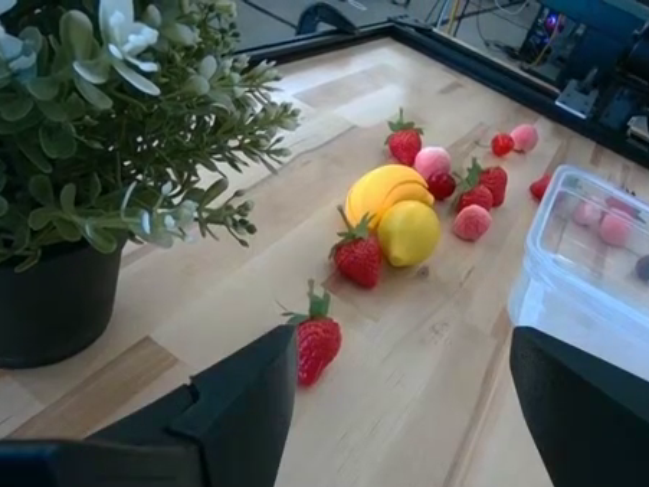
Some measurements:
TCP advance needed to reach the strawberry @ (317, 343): 123 millimetres
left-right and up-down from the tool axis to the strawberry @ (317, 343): Left 35 millimetres / down 69 millimetres
